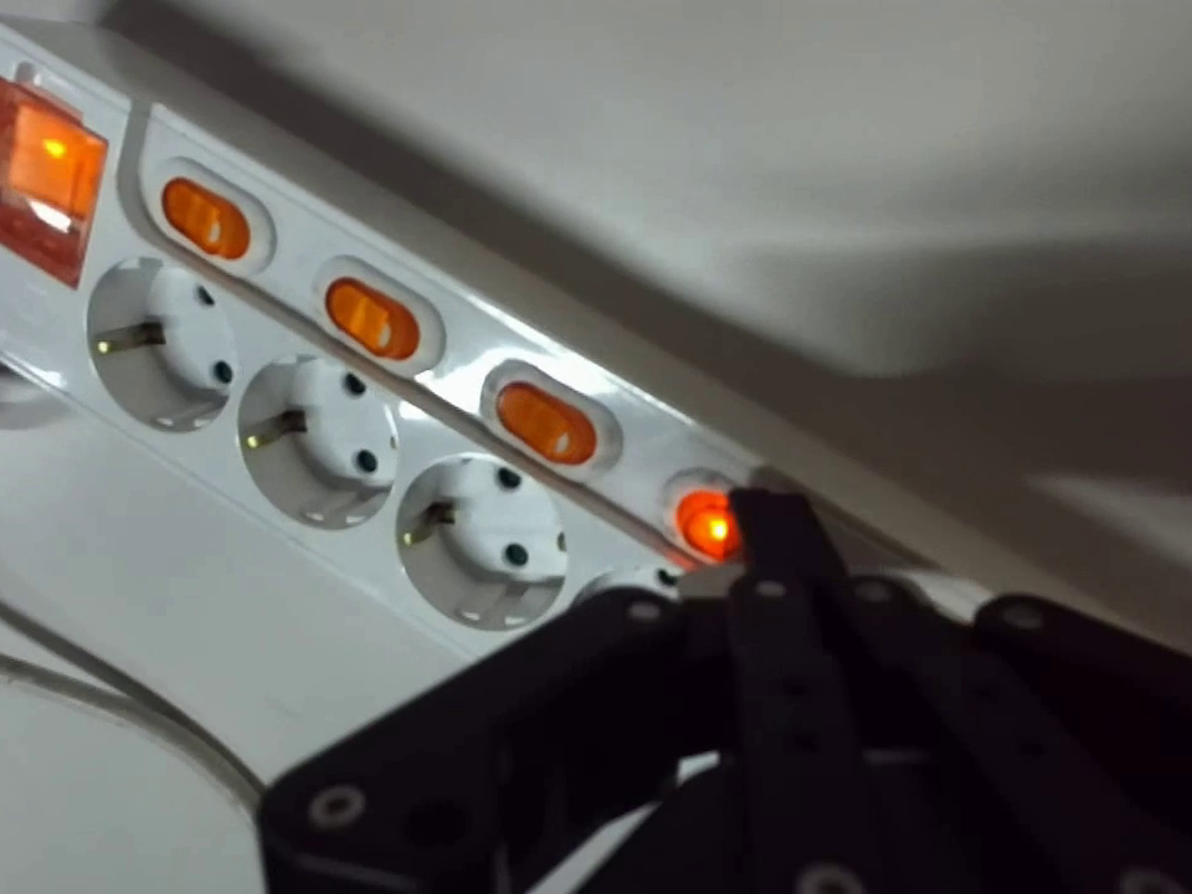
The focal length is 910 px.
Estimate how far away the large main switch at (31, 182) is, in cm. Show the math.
Real span ≈ 3.4 cm
Edge pixels: (17, 255), (49, 98)
Span in pixels = √((49 − 17)² + (255 − 98)²) = 160 px
Distance = focal length × real span ÷ span in pixels = 910 × 3.4 ÷ 160 = 19.3 cm
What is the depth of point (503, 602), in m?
0.200
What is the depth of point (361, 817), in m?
0.084
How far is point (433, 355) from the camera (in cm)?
18.4
